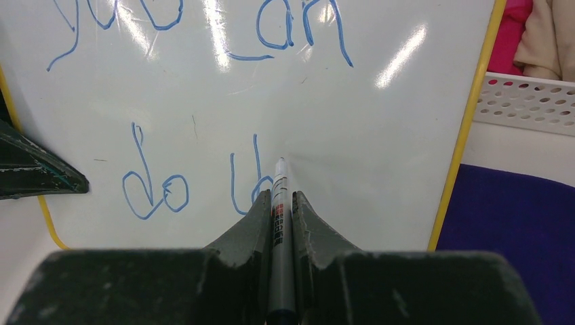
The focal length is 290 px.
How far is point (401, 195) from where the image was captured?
0.23 m

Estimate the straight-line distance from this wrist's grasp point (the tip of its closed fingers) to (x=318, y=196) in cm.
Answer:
9.2

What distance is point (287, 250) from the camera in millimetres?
98

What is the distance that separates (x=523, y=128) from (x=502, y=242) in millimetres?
156

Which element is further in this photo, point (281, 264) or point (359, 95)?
point (359, 95)

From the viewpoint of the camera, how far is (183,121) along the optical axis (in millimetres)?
227

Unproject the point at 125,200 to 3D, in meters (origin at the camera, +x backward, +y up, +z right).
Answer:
(-0.263, -0.034, -0.145)

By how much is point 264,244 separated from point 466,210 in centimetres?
29.0

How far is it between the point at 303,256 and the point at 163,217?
0.22 meters

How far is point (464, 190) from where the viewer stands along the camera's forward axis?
1.022 ft

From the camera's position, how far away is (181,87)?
0.22m

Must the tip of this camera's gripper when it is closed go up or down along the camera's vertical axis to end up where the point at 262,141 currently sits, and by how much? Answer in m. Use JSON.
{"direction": "up", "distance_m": 0.033}

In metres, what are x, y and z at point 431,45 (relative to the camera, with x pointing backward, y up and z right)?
(-0.186, 0.076, 0.093)

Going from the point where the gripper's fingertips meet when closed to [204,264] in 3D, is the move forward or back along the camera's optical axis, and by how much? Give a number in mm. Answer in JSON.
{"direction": "back", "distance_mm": 113}

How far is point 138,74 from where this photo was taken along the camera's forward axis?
217 millimetres

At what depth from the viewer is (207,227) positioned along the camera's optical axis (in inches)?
10.27

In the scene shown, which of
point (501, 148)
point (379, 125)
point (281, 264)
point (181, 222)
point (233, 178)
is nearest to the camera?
point (281, 264)

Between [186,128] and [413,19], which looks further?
[186,128]

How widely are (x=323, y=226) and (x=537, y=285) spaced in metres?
0.29

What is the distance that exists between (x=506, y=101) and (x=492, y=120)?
0.03 meters

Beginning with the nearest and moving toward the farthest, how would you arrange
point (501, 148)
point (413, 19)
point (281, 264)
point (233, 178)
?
point (281, 264) → point (413, 19) → point (233, 178) → point (501, 148)

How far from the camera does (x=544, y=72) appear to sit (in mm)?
309

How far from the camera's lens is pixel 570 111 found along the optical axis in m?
0.31

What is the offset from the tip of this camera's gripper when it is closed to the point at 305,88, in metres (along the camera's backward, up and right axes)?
(-0.056, 0.069, 0.015)

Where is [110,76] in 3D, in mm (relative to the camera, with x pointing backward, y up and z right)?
(-220, 66, -133)

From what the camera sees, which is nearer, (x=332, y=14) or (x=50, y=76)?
(x=332, y=14)

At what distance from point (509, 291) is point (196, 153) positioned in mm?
227
